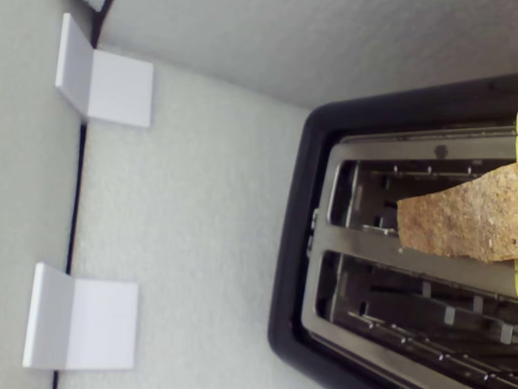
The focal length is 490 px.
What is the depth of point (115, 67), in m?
0.464
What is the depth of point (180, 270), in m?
0.458
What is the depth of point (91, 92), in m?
0.448
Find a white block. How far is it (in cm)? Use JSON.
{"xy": [81, 321], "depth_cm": 40.1}
